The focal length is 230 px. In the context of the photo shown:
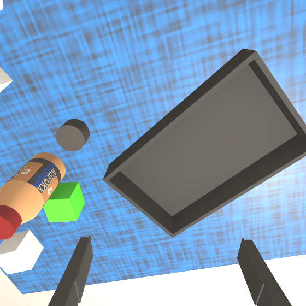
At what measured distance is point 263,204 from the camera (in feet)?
1.014

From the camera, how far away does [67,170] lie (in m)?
0.296

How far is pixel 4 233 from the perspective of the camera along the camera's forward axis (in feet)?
0.679

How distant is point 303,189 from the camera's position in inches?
11.64

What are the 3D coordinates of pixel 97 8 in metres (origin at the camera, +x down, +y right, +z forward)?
(-0.134, -0.051, 0.212)

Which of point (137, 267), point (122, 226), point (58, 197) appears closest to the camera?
point (58, 197)

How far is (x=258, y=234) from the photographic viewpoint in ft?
1.101

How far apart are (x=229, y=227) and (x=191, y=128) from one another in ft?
0.550

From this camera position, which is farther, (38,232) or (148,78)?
(38,232)

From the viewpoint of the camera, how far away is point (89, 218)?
1.093 feet

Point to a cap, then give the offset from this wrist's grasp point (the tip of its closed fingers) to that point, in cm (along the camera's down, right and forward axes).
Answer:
(72, 135), offset (-7.6, -9.5, 11.1)

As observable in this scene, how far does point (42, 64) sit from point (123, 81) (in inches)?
3.34

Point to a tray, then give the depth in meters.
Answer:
(211, 146), 0.269 meters

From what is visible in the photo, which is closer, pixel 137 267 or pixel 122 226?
pixel 122 226

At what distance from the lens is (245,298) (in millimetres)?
1455

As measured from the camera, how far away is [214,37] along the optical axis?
8.63 inches

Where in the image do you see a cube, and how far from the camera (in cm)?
(65,202), 27.5 cm

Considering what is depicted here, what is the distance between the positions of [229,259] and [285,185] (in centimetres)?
15.2

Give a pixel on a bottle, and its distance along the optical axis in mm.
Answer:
(28, 191), 225 mm

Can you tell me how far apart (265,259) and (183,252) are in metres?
0.129

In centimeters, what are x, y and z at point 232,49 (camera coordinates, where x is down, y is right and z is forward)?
(-10.1, 7.8, 22.4)
